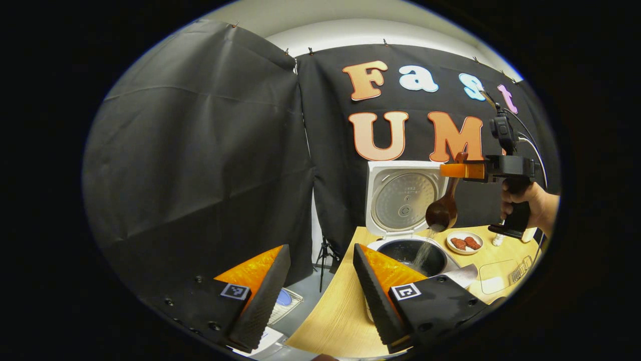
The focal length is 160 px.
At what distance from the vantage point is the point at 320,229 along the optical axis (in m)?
1.145

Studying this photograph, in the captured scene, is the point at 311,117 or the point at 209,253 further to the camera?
the point at 311,117

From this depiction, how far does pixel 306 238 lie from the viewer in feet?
3.441

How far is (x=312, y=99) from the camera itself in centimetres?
92.4

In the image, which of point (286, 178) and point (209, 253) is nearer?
point (209, 253)

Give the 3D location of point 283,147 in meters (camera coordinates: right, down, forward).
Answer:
(-0.185, -0.199, 0.764)

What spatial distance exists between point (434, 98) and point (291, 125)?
842mm

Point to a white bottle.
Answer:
(497, 239)

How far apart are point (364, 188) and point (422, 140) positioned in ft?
1.527

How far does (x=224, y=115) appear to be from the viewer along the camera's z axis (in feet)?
1.373

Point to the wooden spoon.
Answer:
[441, 210]

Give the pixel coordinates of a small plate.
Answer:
[464, 242]

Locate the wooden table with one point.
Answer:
(340, 311)

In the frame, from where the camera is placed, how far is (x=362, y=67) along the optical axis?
2.409 feet

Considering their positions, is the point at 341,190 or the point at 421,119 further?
the point at 341,190

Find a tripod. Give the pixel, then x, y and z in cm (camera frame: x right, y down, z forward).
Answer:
(323, 253), at (2.9, 67.1, 121.6)

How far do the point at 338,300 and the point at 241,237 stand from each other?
1.334 feet

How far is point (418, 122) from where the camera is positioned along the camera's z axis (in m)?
0.680

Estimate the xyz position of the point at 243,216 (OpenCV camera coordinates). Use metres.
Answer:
(-0.275, 0.138, 0.517)

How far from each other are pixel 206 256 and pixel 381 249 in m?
0.529

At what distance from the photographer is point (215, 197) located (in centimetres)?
39.7

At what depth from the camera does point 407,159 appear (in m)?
0.763

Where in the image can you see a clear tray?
(500, 276)
